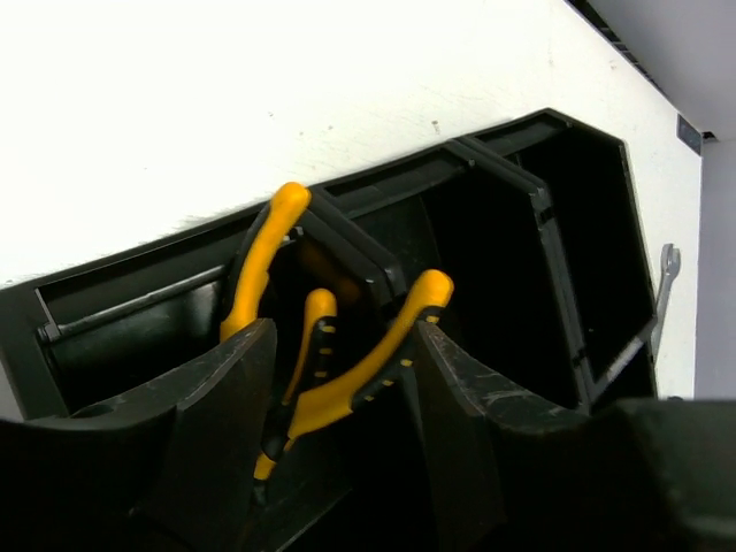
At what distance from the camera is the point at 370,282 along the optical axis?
173 millimetres

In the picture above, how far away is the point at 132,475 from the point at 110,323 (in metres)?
0.14

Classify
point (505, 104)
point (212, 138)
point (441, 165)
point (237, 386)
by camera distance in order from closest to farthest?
point (237, 386) < point (212, 138) < point (441, 165) < point (505, 104)

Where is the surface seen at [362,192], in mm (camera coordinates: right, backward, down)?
(2, -223, -43)

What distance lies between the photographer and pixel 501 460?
60 mm

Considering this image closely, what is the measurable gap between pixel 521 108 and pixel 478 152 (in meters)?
0.14

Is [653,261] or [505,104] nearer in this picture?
[505,104]

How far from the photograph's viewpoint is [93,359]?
17.9 centimetres

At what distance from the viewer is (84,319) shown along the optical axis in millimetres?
145

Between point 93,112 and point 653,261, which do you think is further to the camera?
point 653,261

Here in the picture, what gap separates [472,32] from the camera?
0.33 m

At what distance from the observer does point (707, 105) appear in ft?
2.04

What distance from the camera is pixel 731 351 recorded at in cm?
68.3

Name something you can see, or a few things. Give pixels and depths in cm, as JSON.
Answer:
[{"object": "pliers", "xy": [345, 385], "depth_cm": 16.7}]

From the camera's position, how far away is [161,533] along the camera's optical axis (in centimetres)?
7.5

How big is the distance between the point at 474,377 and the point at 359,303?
0.293 ft

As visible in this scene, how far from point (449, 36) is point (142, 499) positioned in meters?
0.34

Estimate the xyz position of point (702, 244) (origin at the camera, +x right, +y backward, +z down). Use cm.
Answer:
(55.1, -71.8, -5.8)
